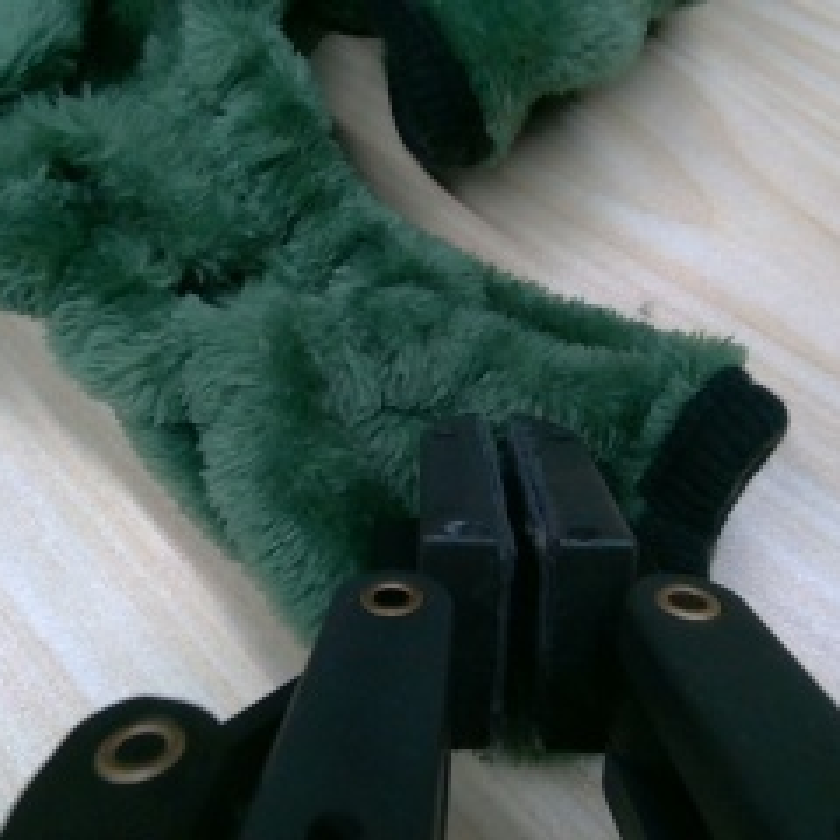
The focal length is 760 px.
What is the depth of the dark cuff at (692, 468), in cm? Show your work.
Actual span ≈ 1.0 cm
Edges: (661, 452), (741, 495)
Span in the image = √((741 − 661)² + (495 − 452)²) = 91 px
Depth = focal length × actual span / span in the image = 760 × 1.0 / 91 = 8.4 cm
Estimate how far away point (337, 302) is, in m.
0.105
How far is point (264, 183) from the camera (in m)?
0.114
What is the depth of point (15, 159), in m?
0.104
